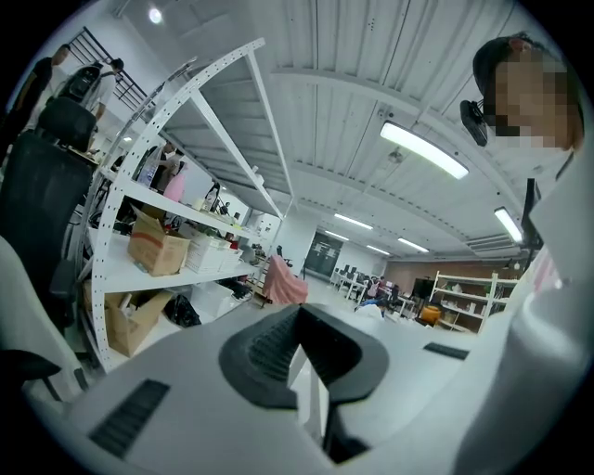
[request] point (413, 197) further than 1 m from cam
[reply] yes
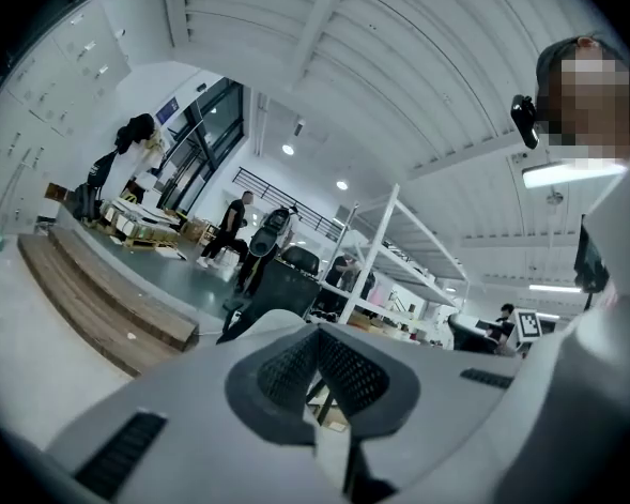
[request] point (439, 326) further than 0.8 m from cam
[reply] yes
